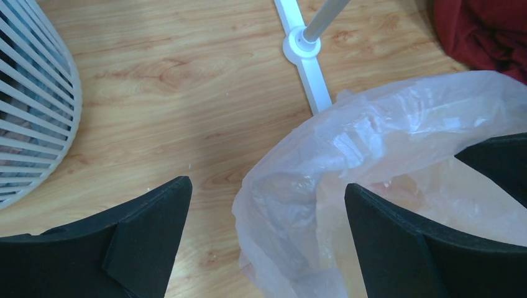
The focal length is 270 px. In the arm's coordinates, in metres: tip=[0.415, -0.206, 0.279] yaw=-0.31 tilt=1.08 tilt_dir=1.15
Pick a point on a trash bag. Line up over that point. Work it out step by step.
Trash bag: pixel (383, 142)
Going straight down, the gripper lands at: (232, 197)
Offset right in the image ≈ 0.072 m
Offset up in the image ≈ 0.028 m
Image right, in the arm's axes = (cos(yaw), sin(yaw)) = (cos(-0.31), sin(-0.31)) = (0.952, -0.305)
Image up, in the arm's axes = (-sin(yaw), cos(yaw)) = (0.305, 0.952)
Move = offset right × image right + offset up × image up = 0.072 × (0.952, -0.305) + 0.028 × (0.305, 0.952) = (0.077, 0.005) m
Target = tip + move = (0.415, -0.206) + (0.077, 0.005) = (0.492, -0.201) m
Length of the move = √(0.077² + 0.005²) = 0.077 m
Lined up before the move (within 0.02 m)? 0.077 ≥ 0.02, so no
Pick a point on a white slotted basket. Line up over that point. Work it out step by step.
White slotted basket: pixel (41, 100)
Going straight down, the gripper lands at: (232, 197)
Offset right in the image ≈ -0.194 m
Offset up in the image ≈ 0.081 m
Image right, in the arm's axes = (cos(yaw), sin(yaw)) = (cos(-0.31), sin(-0.31)) = (0.952, -0.305)
Image up, in the arm's axes = (-sin(yaw), cos(yaw)) = (0.305, 0.952)
Move = offset right × image right + offset up × image up = -0.194 × (0.952, -0.305) + 0.081 × (0.305, 0.952) = (-0.160, 0.136) m
Target = tip + move = (0.415, -0.206) + (-0.160, 0.136) = (0.255, -0.070) m
Length of the move = √((-0.160)² + 0.136²) = 0.210 m
Lined up before the move (within 0.02 m)? 0.210 ≥ 0.02, so no
